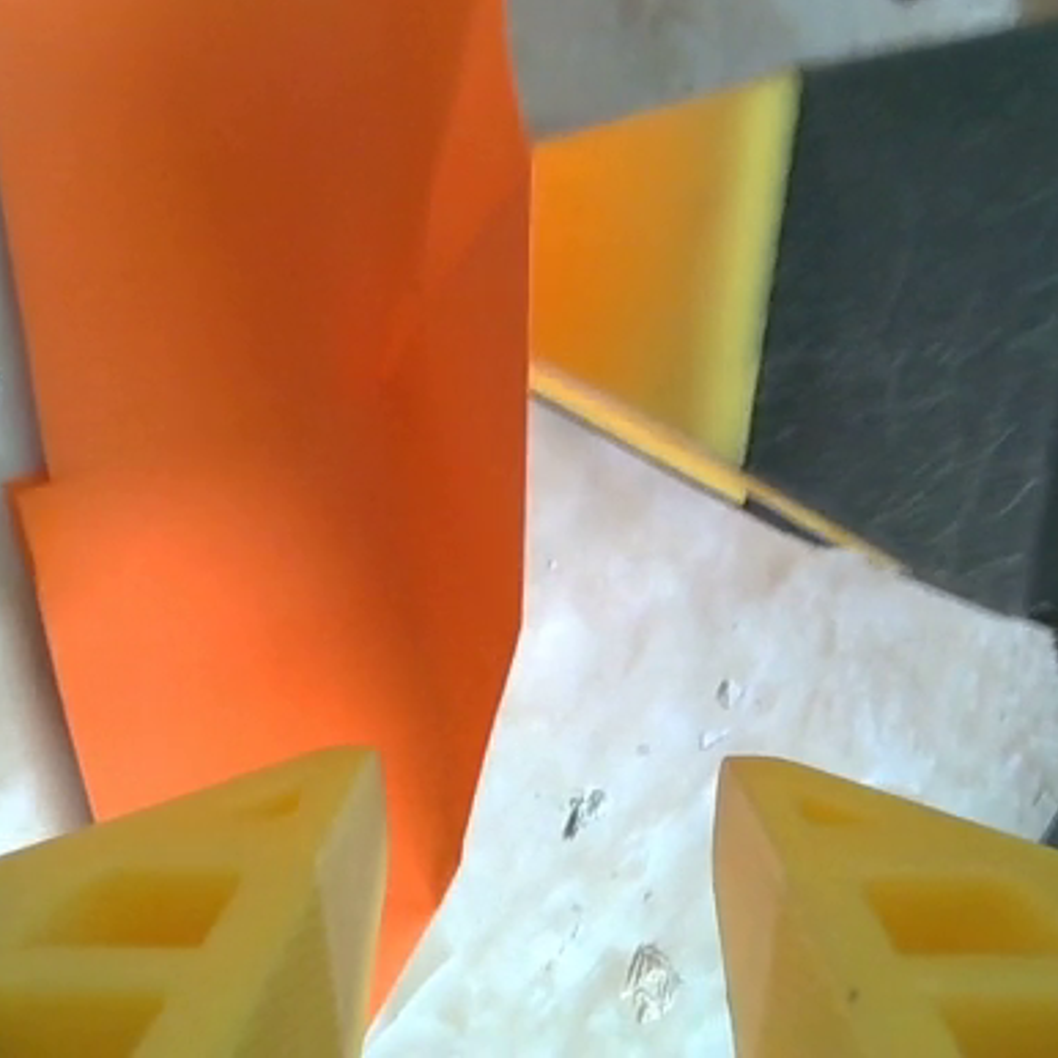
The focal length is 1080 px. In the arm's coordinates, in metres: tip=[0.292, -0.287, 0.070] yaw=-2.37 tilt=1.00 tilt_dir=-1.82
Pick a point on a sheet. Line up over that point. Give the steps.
Sheet: at (259, 234)
Going straight down, the gripper lands at: (184, 698)
Offset right in the picture ~ 0.009 m
Offset up in the picture ~ 0.055 m
Picture right, in the arm's axes = (cos(yaw), sin(yaw)) = (cos(-2.37), sin(-2.37)) = (-0.717, -0.697)
Picture up, in the arm's axes = (-sin(yaw), cos(yaw)) = (0.697, -0.717)
Move = offset right * picture right + offset up * picture up = 0.009 * (-0.717, -0.697) + 0.055 * (0.697, -0.717) = (0.032, -0.046) m
Goal = tip + move = (0.292, -0.287) + (0.032, -0.046) = (0.324, -0.333) m
Length of the move = sqrt(0.032**2 + (-0.046)**2) = 0.056 m
Lined up to begin with (within 0.02 m)? 0.056 >= 0.02, so no
